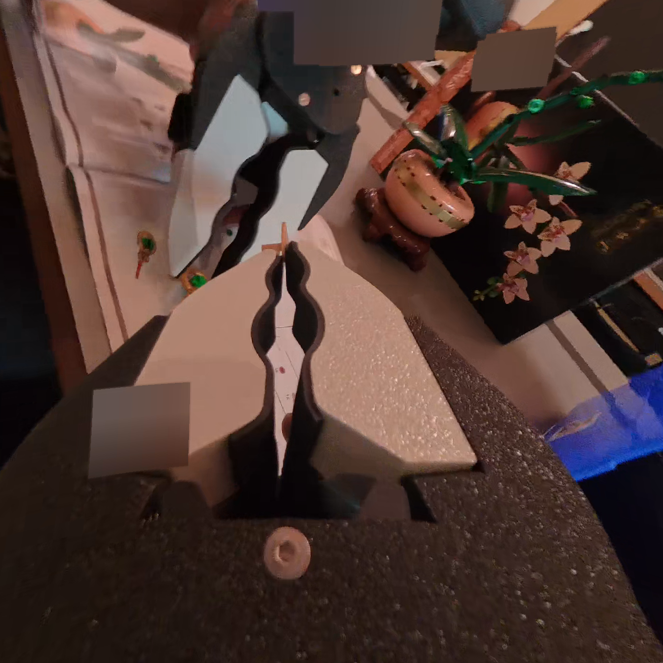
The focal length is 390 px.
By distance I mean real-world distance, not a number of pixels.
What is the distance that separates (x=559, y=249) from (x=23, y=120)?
0.41 m

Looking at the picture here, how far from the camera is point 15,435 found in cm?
20.0

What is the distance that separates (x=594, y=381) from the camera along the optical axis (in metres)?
0.55

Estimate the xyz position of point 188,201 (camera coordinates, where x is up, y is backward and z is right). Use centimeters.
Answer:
(5.7, -15.7, -6.2)

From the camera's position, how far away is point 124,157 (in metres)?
0.20

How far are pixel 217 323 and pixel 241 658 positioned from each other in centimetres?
6.0

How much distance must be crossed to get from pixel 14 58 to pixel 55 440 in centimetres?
24.1

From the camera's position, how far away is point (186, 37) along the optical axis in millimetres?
203

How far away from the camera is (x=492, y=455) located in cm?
7.2

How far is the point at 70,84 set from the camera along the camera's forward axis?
19.8cm

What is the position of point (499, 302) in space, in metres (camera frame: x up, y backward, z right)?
(0.033, -0.407, 0.162)

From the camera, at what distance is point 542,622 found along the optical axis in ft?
0.17

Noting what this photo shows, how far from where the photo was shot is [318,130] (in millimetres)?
193

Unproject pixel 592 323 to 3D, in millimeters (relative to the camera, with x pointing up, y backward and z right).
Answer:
(53, -1756, 1059)

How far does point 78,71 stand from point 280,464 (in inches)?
10.02

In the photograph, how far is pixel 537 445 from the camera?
7.4 centimetres

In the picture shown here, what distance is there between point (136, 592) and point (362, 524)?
2.9cm
